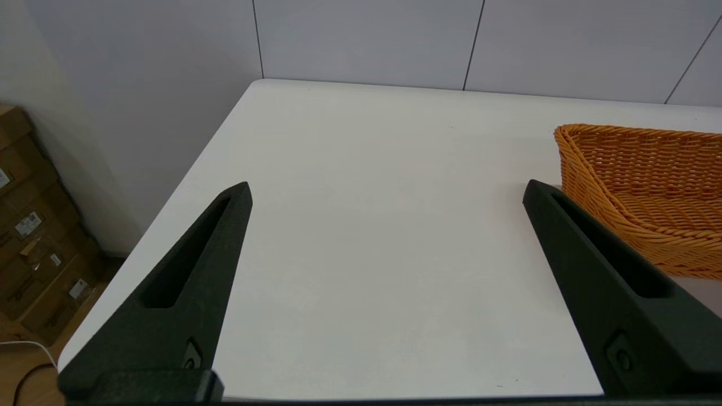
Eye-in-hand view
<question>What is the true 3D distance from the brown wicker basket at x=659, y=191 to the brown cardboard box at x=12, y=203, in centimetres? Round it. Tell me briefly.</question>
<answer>Roughly 127 centimeters in a straight line.</answer>
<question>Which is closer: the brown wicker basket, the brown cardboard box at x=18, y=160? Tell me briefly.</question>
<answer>The brown wicker basket, it seems.</answer>
